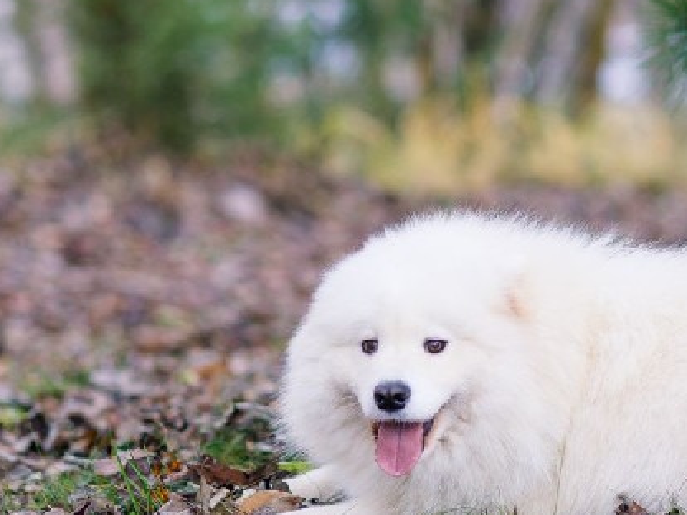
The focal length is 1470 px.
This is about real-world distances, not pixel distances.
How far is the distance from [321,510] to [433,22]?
9518mm

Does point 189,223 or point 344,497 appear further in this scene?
point 189,223

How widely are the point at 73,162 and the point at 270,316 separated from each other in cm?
387

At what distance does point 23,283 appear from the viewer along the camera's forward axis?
861 cm

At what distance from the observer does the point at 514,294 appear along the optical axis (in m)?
4.05

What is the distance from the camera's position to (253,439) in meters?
5.08

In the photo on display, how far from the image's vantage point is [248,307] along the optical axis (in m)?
7.75

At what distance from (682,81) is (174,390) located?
2.32 m

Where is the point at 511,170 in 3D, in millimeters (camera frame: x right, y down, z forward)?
(1422, -733, 12434)

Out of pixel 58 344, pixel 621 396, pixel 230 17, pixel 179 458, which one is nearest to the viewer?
pixel 621 396

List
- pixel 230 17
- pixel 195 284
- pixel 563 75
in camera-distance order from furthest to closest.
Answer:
pixel 563 75
pixel 230 17
pixel 195 284

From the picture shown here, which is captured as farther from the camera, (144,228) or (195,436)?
(144,228)

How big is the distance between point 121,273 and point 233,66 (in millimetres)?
2860

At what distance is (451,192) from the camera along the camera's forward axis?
11.5 meters

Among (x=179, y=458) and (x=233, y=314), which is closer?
(x=179, y=458)

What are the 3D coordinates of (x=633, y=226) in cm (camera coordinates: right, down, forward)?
(197, -20, 993)

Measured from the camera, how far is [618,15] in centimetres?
2427

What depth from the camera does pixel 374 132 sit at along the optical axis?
12.6 m

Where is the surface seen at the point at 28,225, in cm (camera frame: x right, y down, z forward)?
(-207, -22, 989)

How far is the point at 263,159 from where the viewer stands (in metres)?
11.3

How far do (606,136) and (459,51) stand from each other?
1.55 meters

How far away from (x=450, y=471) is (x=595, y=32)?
12495mm

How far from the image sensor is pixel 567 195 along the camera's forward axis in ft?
38.1
